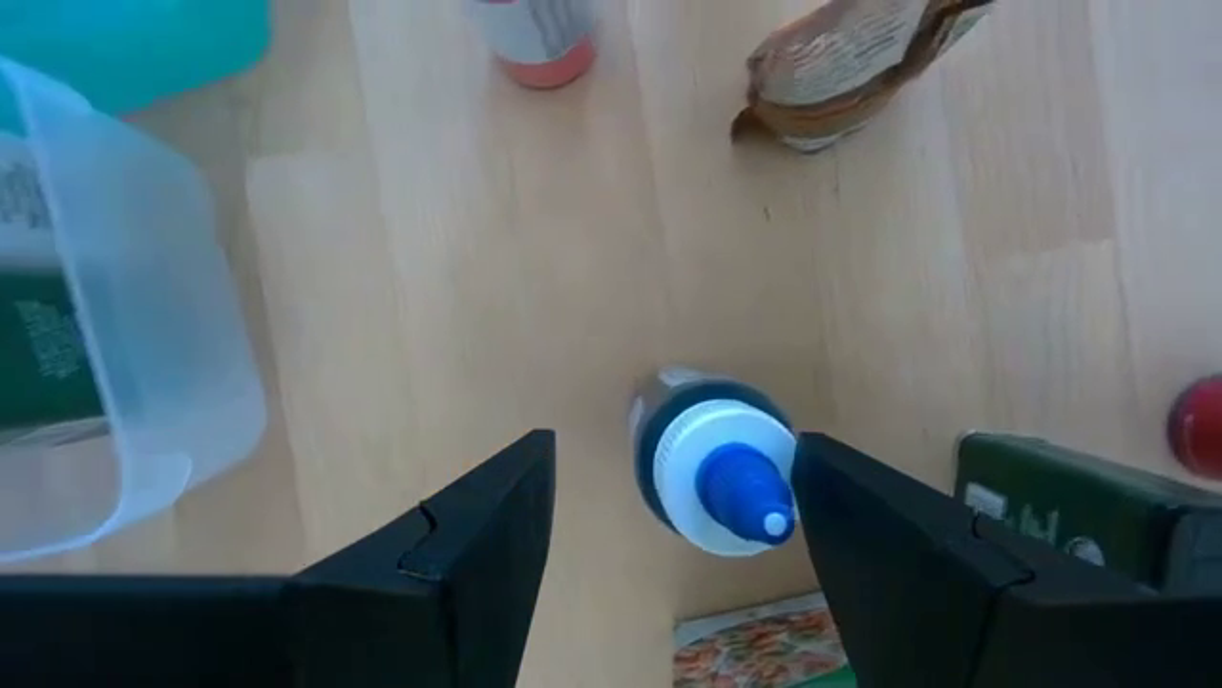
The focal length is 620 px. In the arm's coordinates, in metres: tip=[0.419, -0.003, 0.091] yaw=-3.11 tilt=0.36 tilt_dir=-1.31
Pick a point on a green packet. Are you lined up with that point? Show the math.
Green packet: pixel (48, 390)
Where the gripper would land: (673, 458)
Offset right in the picture ~ -0.149 m
Offset up in the picture ~ 0.010 m
Picture right, in the arm's axes = (cos(yaw), sin(yaw)) = (cos(-3.11), sin(-3.11)) = (-1.000, -0.032)
Picture up, in the arm's axes = (-sin(yaw), cos(yaw)) = (0.032, -1.000)
Move = offset right * picture right + offset up * picture up = -0.149 * (-1.000, -0.032) + 0.010 * (0.032, -1.000) = (0.149, -0.005) m
Goal = tip + move = (0.419, -0.003) + (0.149, -0.005) = (0.568, -0.008) m
Length of the move = sqrt(0.149**2 + (-0.005)**2) = 0.149 m
Lined up (within 0.02 m)? 0.149 >= 0.02, so no
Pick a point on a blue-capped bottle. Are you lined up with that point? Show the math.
Blue-capped bottle: pixel (715, 442)
Where the gripper would land: (673, 458)
Offset right in the picture ~ 0.008 m
Offset up in the picture ~ 0.003 m
Picture right, in the arm's axes = (cos(yaw), sin(yaw)) = (cos(-3.11), sin(-3.11)) = (-1.000, -0.032)
Picture up, in the arm's axes = (-sin(yaw), cos(yaw)) = (0.032, -1.000)
Move = offset right * picture right + offset up * picture up = 0.008 * (-1.000, -0.032) + 0.003 * (0.032, -1.000) = (-0.008, -0.003) m
Goal = tip + move = (0.419, -0.003) + (-0.008, -0.003) = (0.411, -0.006) m
Length of the move = sqrt((-0.008)**2 + (-0.003)**2) = 0.009 m
Lined up (within 0.02 m)? 0.009 < 0.02, so yes
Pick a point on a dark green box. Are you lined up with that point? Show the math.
Dark green box: pixel (1131, 518)
Where the gripper would land: (673, 458)
Offset right in the picture ~ 0.096 m
Offset up in the picture ~ -0.016 m
Picture right, in the arm's axes = (cos(yaw), sin(yaw)) = (cos(-3.11), sin(-3.11)) = (-1.000, -0.032)
Picture up, in the arm's axes = (-sin(yaw), cos(yaw)) = (0.032, -1.000)
Move = offset right * picture right + offset up * picture up = 0.096 * (-1.000, -0.032) + (-0.016) * (0.032, -1.000) = (-0.097, 0.013) m
Goal = tip + move = (0.419, -0.003) + (-0.097, 0.013) = (0.322, 0.010) m
Length of the move = sqrt((-0.097)**2 + 0.013**2) = 0.098 m
Lined up (within 0.02 m)? 0.098 >= 0.02, so no
